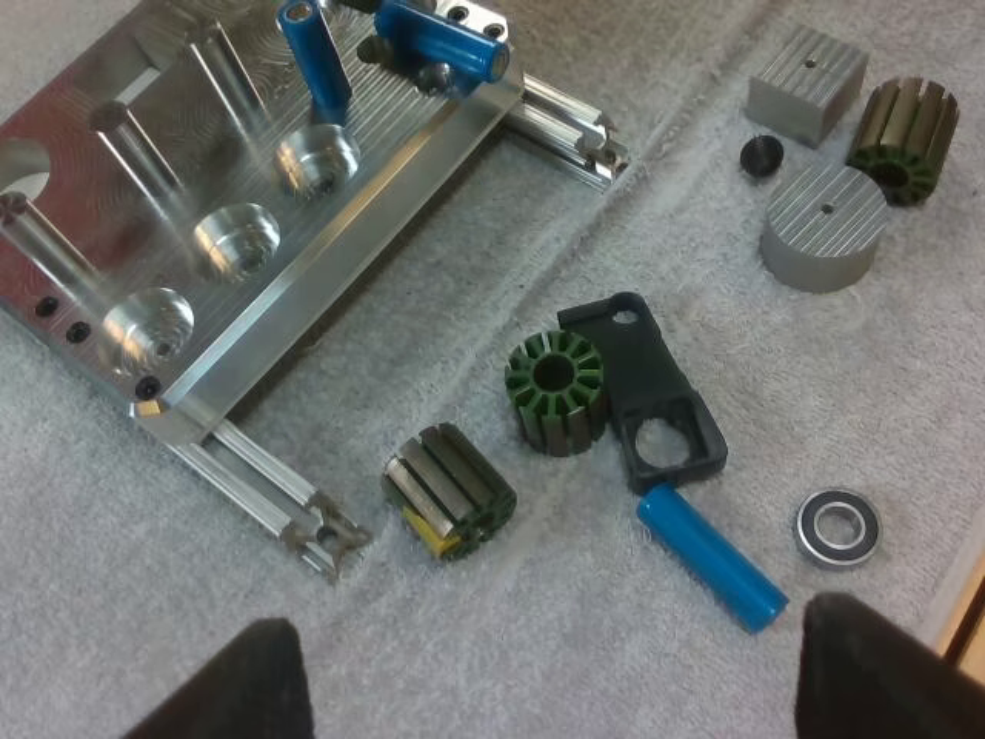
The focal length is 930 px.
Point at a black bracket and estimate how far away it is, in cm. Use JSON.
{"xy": [648, 385], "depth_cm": 39.4}
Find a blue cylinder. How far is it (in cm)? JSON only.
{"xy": [744, 588], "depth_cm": 35.2}
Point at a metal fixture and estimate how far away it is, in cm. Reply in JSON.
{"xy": [828, 214], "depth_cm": 40.1}
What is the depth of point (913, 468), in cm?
37.8
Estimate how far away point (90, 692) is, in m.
0.385
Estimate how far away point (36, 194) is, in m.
0.452
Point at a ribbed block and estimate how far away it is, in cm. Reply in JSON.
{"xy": [808, 85], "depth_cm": 43.3}
